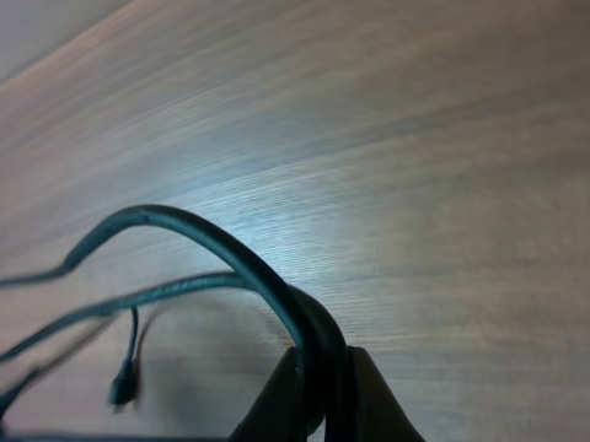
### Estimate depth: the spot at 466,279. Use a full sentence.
The camera's distance to the spot at 466,279 comes out to 10.0 inches.

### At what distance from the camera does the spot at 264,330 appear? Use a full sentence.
The image puts the spot at 264,330 at a depth of 13.2 inches.

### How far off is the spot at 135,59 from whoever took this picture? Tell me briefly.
The camera depth at the spot at 135,59 is 17.5 inches.

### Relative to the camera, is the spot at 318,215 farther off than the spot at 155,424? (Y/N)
N

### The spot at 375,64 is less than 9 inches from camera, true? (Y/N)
N

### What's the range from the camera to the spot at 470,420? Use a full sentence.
From the lens, the spot at 470,420 is about 9.8 inches away.

